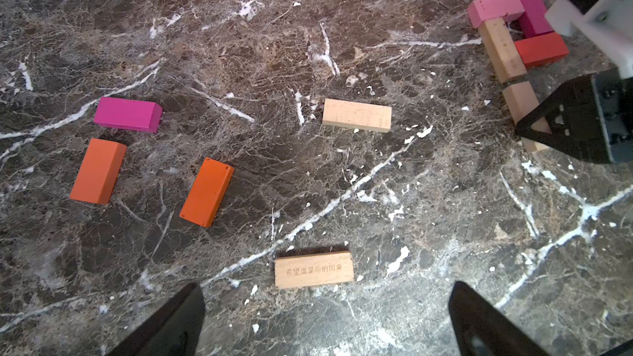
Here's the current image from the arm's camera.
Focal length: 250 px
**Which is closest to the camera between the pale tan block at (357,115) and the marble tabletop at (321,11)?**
pale tan block

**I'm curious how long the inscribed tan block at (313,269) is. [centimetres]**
7.4

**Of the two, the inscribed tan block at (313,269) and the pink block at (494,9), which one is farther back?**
pink block

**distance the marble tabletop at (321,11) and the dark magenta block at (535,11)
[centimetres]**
27.0

